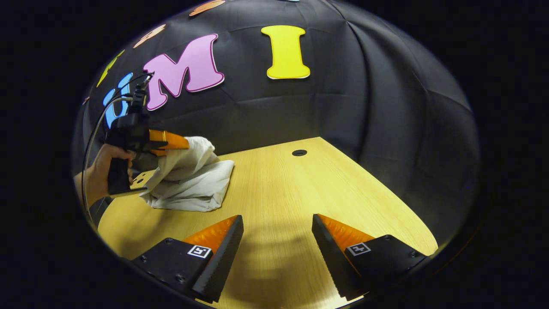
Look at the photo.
<question>Estimate how far from the lens point (x=186, y=81) is.</question>
<answer>~36.4 centimetres</answer>
<question>Tell me how far into the scene point (x=367, y=96) sits, measured from the camera.</question>
<answer>~43.2 centimetres</answer>
<question>Nearer to camera: point (x=368, y=104), or point (x=302, y=186)?</question>
<answer>Point (x=302, y=186)</answer>
<question>What's the depth of point (x=181, y=193) in this frame?</question>
<answer>~29.4 centimetres</answer>
